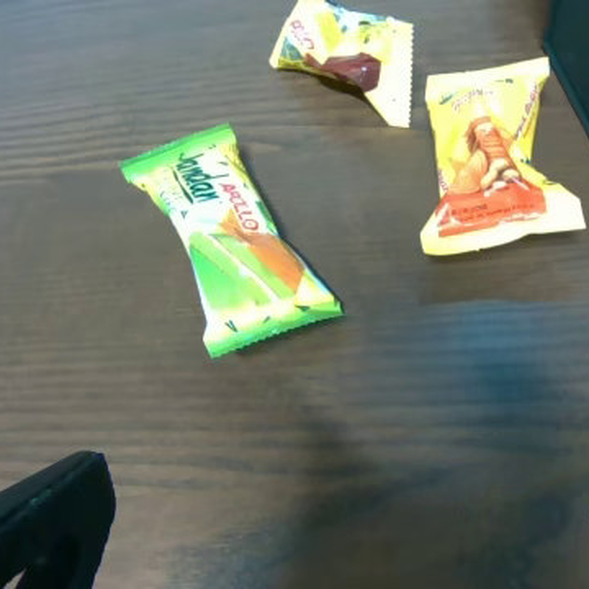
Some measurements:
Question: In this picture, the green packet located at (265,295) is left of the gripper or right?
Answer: left

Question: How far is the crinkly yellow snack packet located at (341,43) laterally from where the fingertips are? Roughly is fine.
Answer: left 5 millimeters

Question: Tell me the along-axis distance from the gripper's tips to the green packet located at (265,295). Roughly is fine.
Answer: 120 millimeters

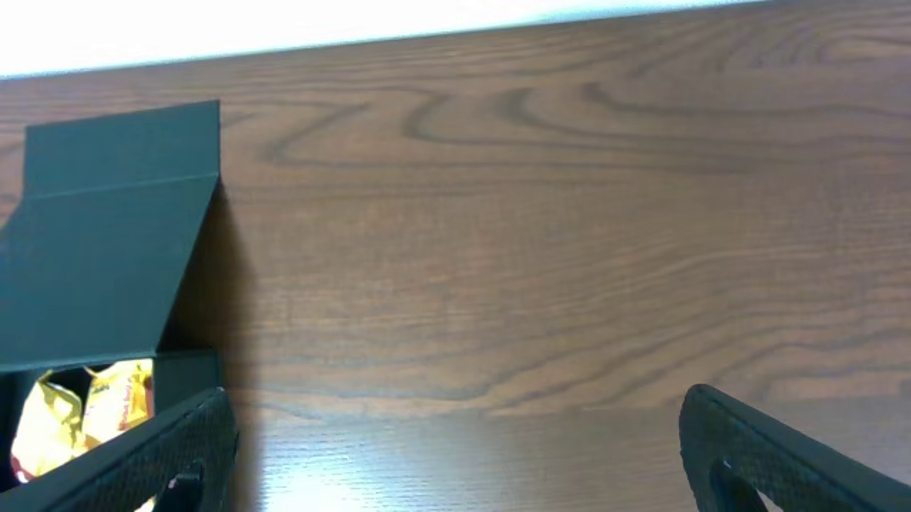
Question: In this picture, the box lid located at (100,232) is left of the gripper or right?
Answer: left

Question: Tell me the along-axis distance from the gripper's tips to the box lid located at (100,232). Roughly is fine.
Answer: 299 millimeters

